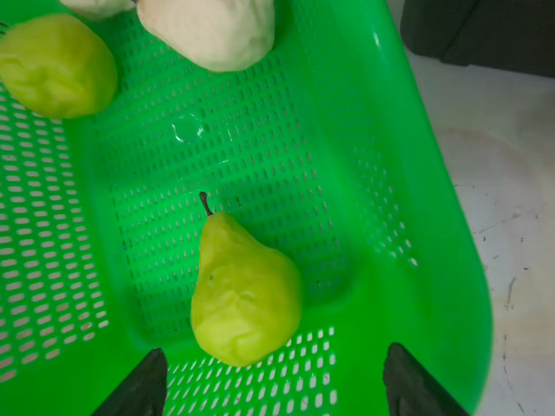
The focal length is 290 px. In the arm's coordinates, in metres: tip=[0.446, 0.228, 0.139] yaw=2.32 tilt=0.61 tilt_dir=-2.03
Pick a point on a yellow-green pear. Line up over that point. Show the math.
Yellow-green pear: at (248, 290)
Spot straight below the gripper: (304, 306)
Gap right in the picture: about -0.027 m
Gap up in the picture: about 0.010 m
Picture right, in the arm's axes = (cos(yaw), sin(yaw)) = (cos(2.32), sin(2.32)) = (-0.681, 0.732)
Picture up, in the arm's axes = (-sin(yaw), cos(yaw)) = (-0.732, -0.681)
Move = gap right * picture right + gap up * picture up = -0.027 * (-0.681, 0.732) + 0.010 * (-0.732, -0.681) = (0.011, -0.027) m
New position = tip + move = (0.446, 0.228) + (0.011, -0.027) = (0.457, 0.201) m
Distance to move = sqrt(0.011^2 + (-0.027)^2) = 0.029 m
Already lined up (within 0.02 m)? 0.029 >= 0.02, so no
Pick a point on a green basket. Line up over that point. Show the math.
Green basket: at (59, 216)
Spot straight below the gripper: (304, 306)
Gap right in the picture: about -0.186 m
Gap up in the picture: about 0.048 m
Picture right, in the arm's axes = (cos(yaw), sin(yaw)) = (cos(2.32), sin(2.32)) = (-0.681, 0.732)
Picture up, in the arm's axes = (-sin(yaw), cos(yaw)) = (-0.732, -0.681)
Move = gap right * picture right + gap up * picture up = -0.186 * (-0.681, 0.732) + 0.048 * (-0.732, -0.681) = (0.092, -0.169) m
New position = tip + move = (0.446, 0.228) + (0.092, -0.169) = (0.538, 0.059) m
Distance to move = sqrt(0.092^2 + (-0.169)^2) = 0.192 m
Already lined up (within 0.02 m)? 0.192 >= 0.02, so no
